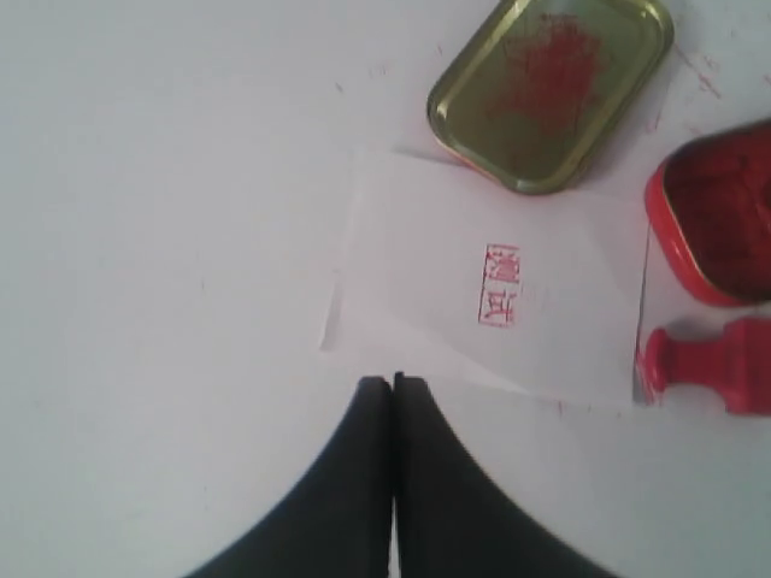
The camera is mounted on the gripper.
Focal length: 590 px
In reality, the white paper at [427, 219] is 9.2 centimetres wide.
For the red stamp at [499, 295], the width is 1.8 centimetres.
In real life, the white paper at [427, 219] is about 14.0 centimetres long.
